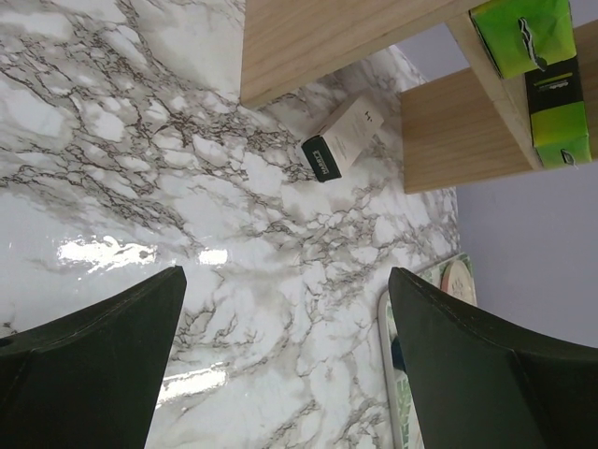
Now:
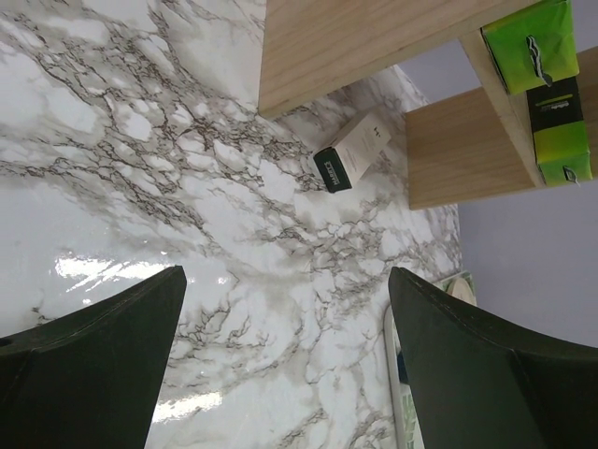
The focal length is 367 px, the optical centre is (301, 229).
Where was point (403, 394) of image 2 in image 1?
[397, 379]
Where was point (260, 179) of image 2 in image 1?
[244, 172]
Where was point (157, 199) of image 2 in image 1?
[133, 202]
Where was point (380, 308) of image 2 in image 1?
[374, 296]
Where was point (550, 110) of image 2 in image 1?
[549, 90]
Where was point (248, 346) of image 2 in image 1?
[235, 344]
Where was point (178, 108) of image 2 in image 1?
[153, 103]
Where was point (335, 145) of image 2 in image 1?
[324, 133]
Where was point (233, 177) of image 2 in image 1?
[214, 172]
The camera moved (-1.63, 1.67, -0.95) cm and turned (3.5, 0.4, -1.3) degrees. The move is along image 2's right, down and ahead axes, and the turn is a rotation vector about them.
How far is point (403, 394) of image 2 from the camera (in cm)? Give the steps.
Match in image 1: (397, 379)
Lens distortion: small
Corrected for the turn = (397, 379) rotated by (-3.5, -0.4, 1.3) degrees = (393, 408)
Shift in y = 408 − 394 = 14 px
Pixels from centre = 408 − 229 = 179 px
Depth = (focal length × move down − pixels from centre × move ahead) / shift = (367 × 1.67 − 179 × (-0.95)) / 14 = (612.89 − (-170.05)) / 14 = 782.94 / 14 = 55.9 cm
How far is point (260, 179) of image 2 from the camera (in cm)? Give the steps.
Match in image 1: (244, 172)
Lens distortion: small
Corrected for the turn = (244, 172) rotated by (-3.5, -0.4, 1.3) degrees = (243, 193)
Shift in x = 243 − 260 = -17 px
Pixels from centre = 243 − 301 = -58 px
Depth = (focal length × move right − pixels from centre × move ahead) / shift = (367 × (-1.63) − (-58) × (-0.95)) / (-17) = (-598.21 − 55.1) / (-17) = -653.31 / (-17) = 38.4 cm
